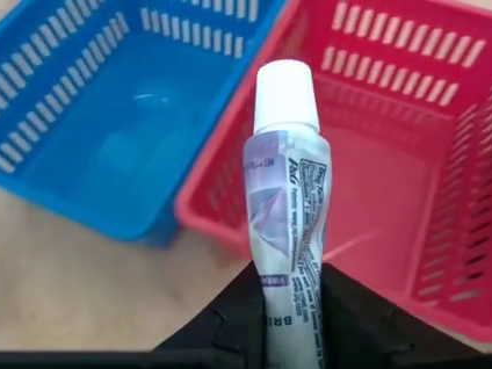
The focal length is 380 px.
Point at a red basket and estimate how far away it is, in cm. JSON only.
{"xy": [422, 139], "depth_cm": 21.2}
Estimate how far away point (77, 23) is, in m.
0.202
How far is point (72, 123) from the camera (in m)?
0.214
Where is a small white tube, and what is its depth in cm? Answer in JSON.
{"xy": [286, 174], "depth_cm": 8.5}
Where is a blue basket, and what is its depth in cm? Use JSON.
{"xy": [96, 116], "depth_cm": 21.7}
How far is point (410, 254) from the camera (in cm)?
18.4
